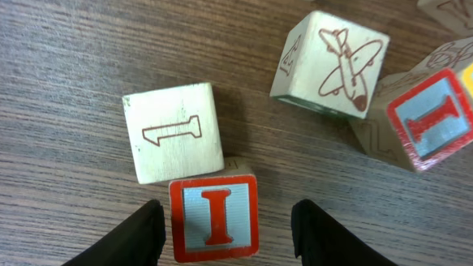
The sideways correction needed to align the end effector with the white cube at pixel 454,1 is 9.3 centimeters right.
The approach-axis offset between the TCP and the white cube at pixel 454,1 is 4.9 centimeters.
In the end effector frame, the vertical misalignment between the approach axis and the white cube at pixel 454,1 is 6.9 centimeters up.
